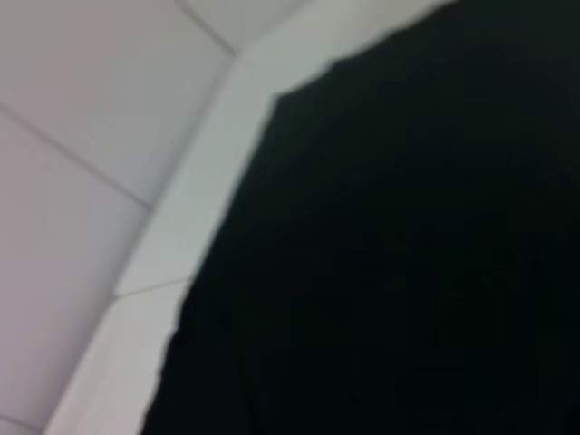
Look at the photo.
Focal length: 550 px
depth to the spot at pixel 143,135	1.016 m
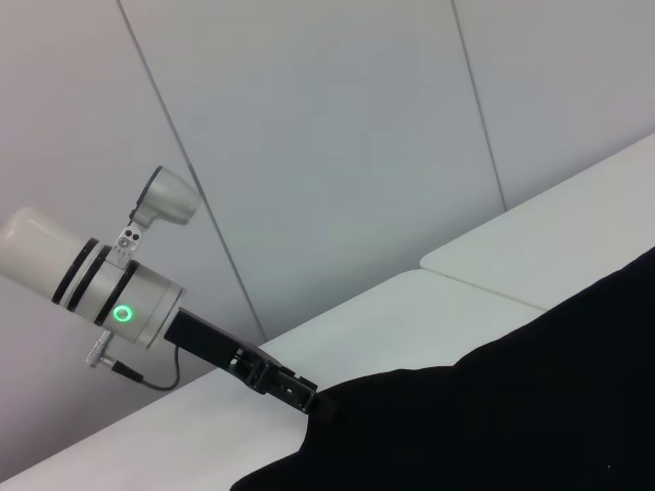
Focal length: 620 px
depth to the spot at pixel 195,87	0.716 m
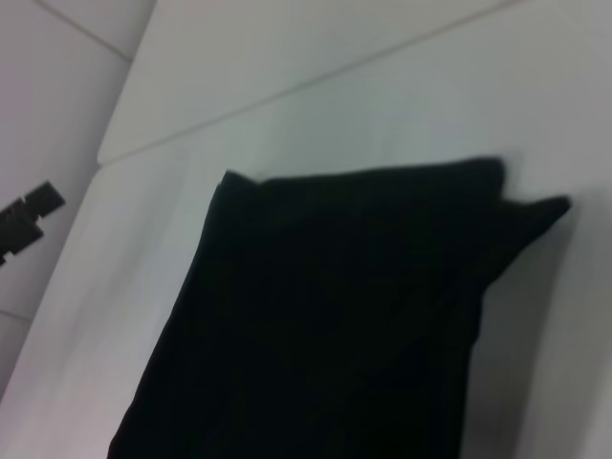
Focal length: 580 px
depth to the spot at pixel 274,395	0.334 m
